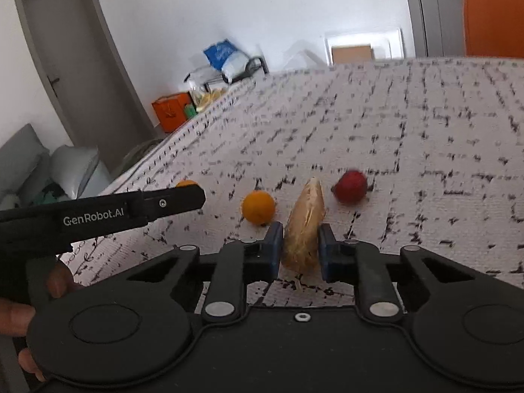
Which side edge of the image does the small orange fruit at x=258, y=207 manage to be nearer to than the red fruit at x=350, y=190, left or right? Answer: Left
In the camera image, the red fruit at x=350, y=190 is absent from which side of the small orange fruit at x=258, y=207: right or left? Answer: Left
